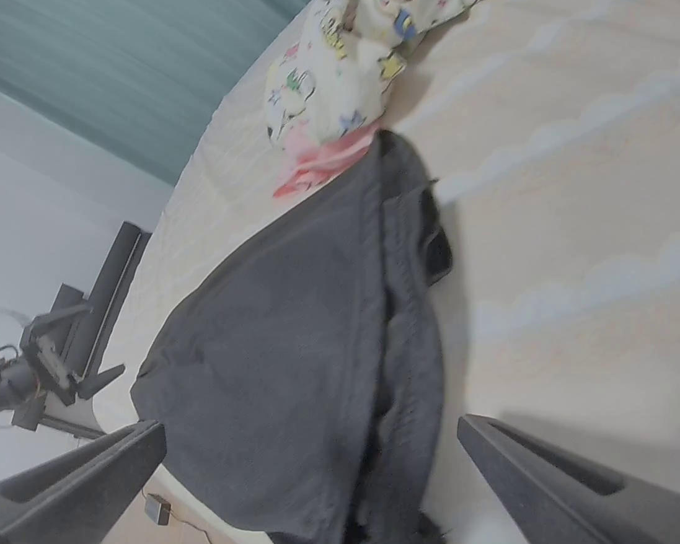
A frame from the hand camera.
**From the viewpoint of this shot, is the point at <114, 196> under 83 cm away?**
no

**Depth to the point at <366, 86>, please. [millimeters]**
198 mm

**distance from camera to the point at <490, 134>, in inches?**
6.3 in

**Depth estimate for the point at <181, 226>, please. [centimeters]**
64.7 cm

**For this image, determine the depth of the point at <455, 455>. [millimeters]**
108 mm

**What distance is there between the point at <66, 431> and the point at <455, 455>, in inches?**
100.7 in

